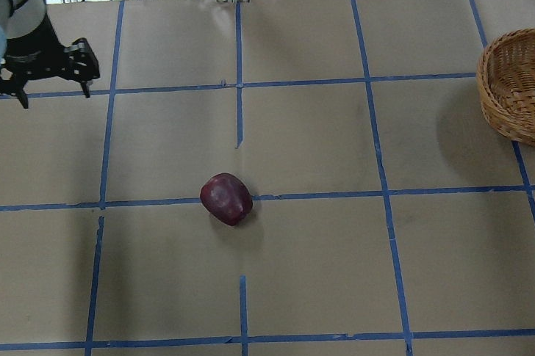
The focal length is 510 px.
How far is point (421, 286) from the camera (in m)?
0.804
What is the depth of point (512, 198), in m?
0.860
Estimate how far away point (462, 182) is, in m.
0.873
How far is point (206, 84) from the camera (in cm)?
98.6
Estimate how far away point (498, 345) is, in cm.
76.5
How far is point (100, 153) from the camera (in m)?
0.939
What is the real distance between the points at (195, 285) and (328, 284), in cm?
21.1
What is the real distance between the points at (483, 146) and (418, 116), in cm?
12.3
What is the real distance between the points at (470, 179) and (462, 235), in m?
0.106
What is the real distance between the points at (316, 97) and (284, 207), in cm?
23.1
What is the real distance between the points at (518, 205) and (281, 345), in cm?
46.1
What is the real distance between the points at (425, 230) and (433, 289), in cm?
9.9
